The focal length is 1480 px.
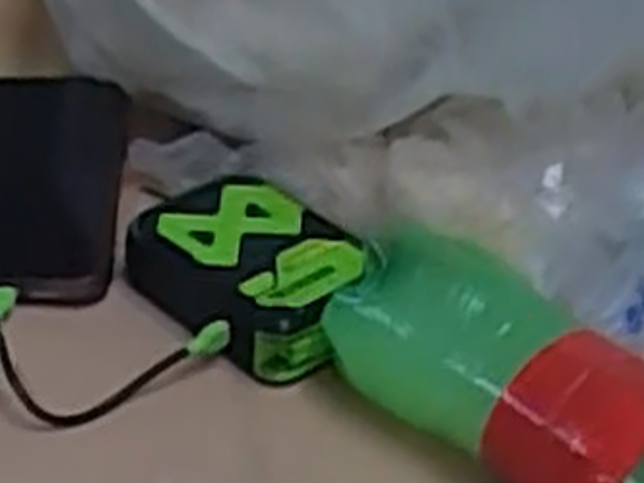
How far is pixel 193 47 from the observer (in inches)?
22.52

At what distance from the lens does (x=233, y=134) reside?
0.595 m

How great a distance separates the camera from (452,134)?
0.553m

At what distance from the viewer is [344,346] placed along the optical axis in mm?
498

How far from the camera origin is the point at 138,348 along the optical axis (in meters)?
0.499

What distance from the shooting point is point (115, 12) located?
1.944 ft

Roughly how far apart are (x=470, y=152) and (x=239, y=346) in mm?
109

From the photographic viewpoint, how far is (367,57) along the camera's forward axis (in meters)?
0.554

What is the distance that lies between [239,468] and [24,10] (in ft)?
1.114

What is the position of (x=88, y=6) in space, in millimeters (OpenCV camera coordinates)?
(-95, -95, 603)

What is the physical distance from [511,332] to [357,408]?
0.211 feet

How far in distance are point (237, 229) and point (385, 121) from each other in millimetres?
66

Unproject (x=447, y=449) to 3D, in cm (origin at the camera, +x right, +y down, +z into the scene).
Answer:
(3.9, 6.6, 47.8)

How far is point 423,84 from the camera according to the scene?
1.758 feet

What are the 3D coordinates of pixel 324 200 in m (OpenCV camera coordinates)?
(0.000, -0.015, 0.582)

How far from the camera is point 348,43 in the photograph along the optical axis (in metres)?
0.555

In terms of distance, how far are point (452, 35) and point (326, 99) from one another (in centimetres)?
4.9

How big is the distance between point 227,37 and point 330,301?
0.451 ft
